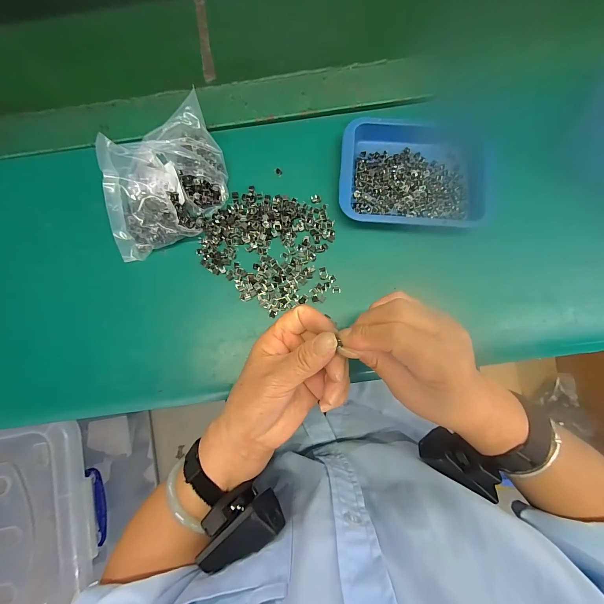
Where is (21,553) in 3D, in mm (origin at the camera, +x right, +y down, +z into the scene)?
(-603, 539, 642)

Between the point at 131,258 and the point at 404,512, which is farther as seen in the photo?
the point at 131,258

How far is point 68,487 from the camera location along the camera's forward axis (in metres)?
0.63

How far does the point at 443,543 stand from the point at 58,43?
1.03 meters

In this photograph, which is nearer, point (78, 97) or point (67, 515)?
point (67, 515)

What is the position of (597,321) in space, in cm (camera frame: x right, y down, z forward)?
(29.8, 2.0, 30.2)

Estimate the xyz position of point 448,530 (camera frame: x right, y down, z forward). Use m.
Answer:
(0.103, 0.161, 0.210)

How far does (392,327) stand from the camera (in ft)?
0.60

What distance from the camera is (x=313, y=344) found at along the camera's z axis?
0.21 meters

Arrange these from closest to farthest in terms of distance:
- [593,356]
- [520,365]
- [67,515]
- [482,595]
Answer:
1. [482,595]
2. [67,515]
3. [593,356]
4. [520,365]

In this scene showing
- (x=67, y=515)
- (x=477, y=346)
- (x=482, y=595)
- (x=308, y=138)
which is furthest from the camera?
(x=67, y=515)

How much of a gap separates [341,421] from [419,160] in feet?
1.09

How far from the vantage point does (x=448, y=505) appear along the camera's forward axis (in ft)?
0.75

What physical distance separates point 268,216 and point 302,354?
174 millimetres

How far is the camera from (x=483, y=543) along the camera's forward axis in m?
0.20

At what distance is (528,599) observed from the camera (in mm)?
167

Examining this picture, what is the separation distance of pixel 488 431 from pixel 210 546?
0.736 feet

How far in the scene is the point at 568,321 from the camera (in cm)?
30.5

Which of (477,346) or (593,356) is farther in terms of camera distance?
(593,356)

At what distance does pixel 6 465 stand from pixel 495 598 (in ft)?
2.95

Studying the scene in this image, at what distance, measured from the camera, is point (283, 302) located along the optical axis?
1.026ft

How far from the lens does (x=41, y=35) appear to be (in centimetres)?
60.4

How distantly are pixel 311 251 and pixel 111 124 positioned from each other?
285mm
